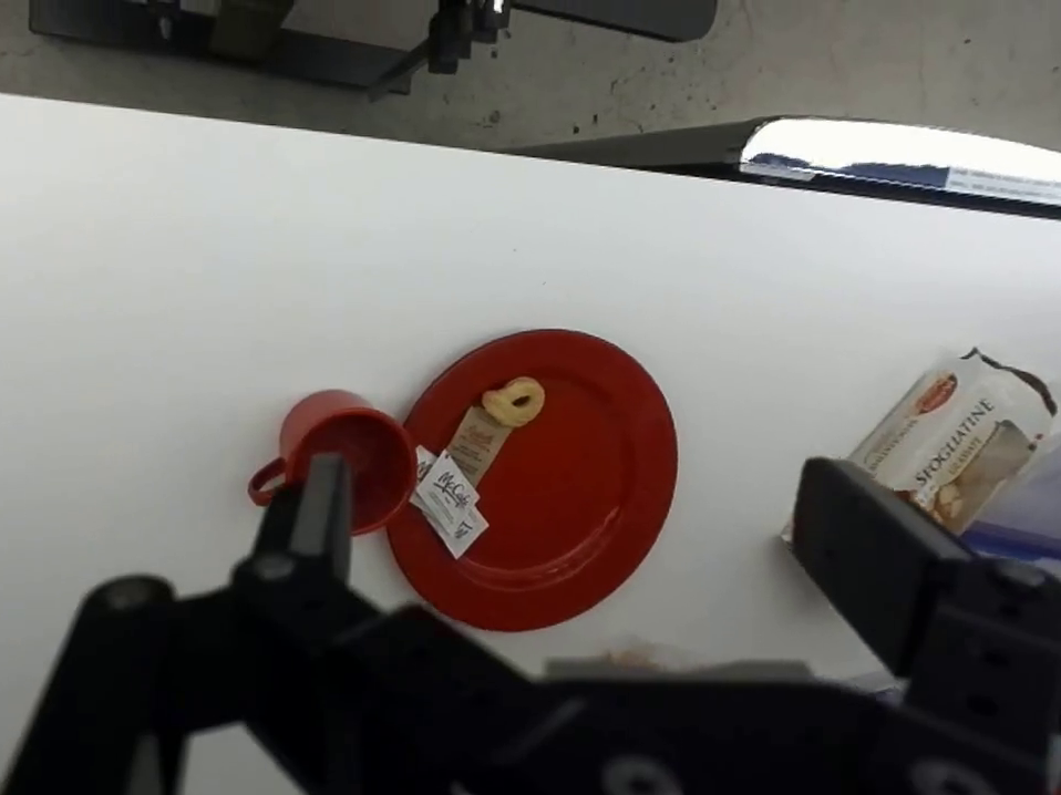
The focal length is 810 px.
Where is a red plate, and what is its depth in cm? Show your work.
Location: (579, 479)
Endpoints: (509, 630), (561, 330)
Span in the image = √((561 − 509)² + (630 − 330)²) = 304 px
Real span ≈ 25.9 cm
Distance = focal length × real span ÷ span in the image = 810 × 25.9 ÷ 304 = 69.0 cm
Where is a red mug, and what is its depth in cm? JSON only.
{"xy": [378, 441], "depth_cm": 58.6}
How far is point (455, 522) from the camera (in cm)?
63.5
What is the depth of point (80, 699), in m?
0.088
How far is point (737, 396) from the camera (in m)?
0.714
